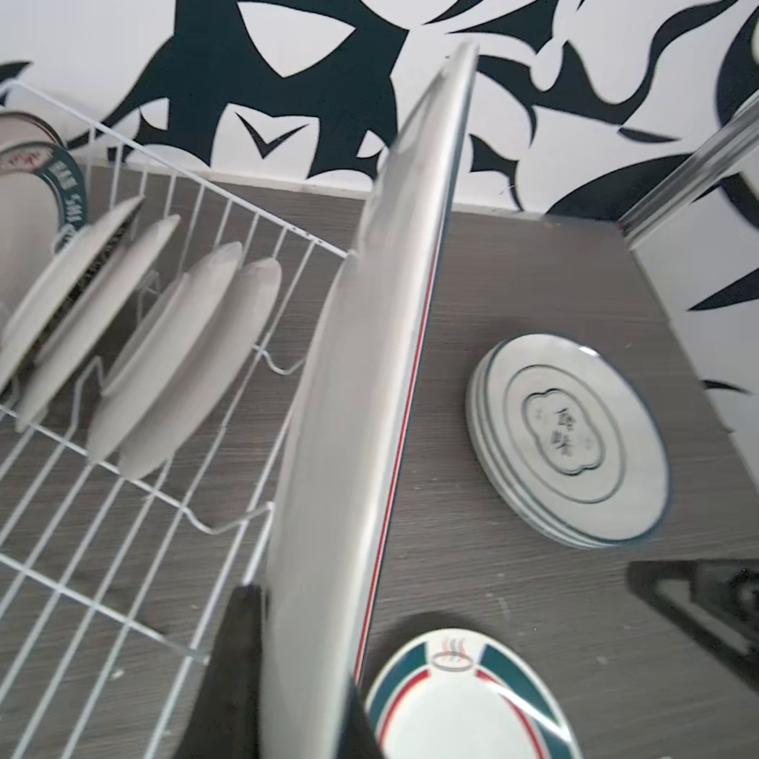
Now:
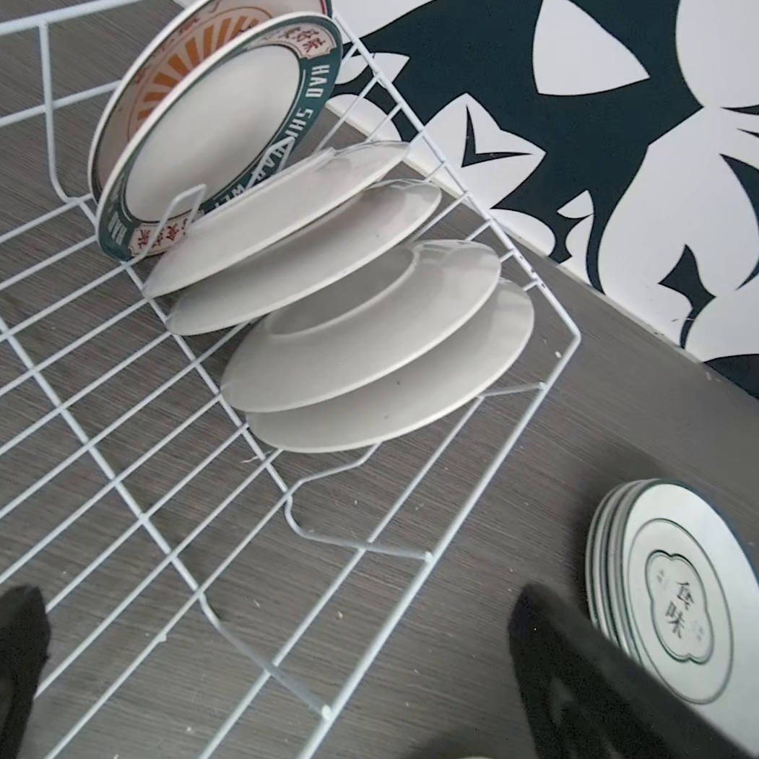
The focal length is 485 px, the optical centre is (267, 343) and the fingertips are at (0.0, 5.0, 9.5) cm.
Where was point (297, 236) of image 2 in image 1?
[79, 304]
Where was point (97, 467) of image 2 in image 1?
[6, 566]
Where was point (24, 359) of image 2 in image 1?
out of view
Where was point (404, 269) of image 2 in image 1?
[178, 285]
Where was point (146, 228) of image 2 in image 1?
out of view
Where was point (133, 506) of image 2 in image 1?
[48, 582]
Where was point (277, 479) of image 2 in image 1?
[168, 499]
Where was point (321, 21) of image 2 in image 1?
[21, 144]
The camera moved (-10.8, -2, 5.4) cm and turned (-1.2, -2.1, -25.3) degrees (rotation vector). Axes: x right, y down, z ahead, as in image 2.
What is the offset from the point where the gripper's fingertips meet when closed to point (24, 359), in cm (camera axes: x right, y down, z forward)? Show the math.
Match in image 1: out of view, so can't triangulate
Estimated depth ≈ 29.2 cm
Right of the camera = (x - centre x) · depth / focal length = (24 - 267) · 29.2 / 485 = -14.6 cm
Down from the camera = (y - centre y) · depth / focal length = (359 - 343) · 29.2 / 485 = 1.0 cm
From the fingertips = (right, down, depth) - fingertips = (-14.6, 1.0, 29.2) - (0.0, 5.0, 9.5) = (-14.6, -4.0, 19.7) cm
Between the fingers? no
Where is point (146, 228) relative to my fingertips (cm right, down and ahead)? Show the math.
Match in image 1: out of view, so can't triangulate
Estimated depth ≈ 31.2 cm
Right of the camera ≈ -7.8 cm
Down from the camera ≈ -6.9 cm
From the fingertips = (right, down, depth) - fingertips = (-7.8, -6.9, 31.2) - (0.0, 5.0, 9.5) = (-7.8, -11.9, 21.7) cm
Between the fingers? no
